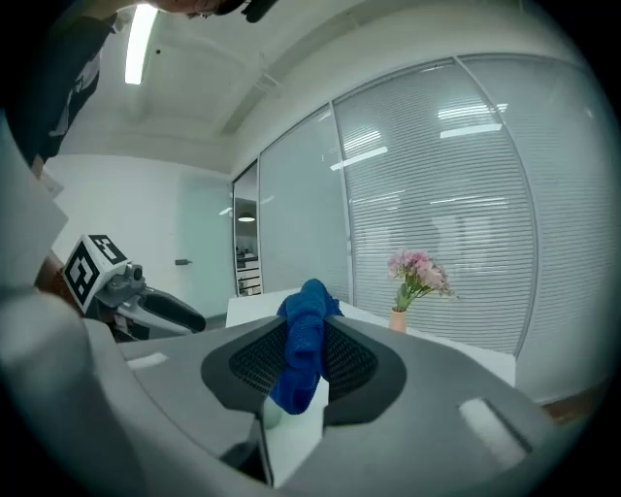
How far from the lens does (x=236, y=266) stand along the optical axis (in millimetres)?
2313

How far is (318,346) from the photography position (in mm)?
86

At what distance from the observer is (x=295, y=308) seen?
0.099m

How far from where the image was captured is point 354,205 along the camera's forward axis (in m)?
0.910

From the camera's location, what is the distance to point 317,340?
8.7 cm

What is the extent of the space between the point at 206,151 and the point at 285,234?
2313mm

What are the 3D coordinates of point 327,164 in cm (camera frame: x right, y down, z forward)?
(13.4, -61.3, 103.9)

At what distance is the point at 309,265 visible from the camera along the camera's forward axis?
117.5 centimetres

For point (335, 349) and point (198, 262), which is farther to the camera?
point (198, 262)

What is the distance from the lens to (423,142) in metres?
0.595

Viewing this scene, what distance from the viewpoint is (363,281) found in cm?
87.1

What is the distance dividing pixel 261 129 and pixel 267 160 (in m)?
0.599

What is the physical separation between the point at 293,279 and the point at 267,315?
0.682 m

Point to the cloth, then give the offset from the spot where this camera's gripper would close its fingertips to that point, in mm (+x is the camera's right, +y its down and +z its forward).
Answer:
(302, 351), offset (2, 17, -24)

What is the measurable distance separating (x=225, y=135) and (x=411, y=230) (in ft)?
11.117

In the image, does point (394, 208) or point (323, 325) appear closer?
point (323, 325)

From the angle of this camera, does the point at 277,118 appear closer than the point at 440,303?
No

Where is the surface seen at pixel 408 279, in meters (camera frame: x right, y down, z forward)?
(0.228, 0.081, 0.299)
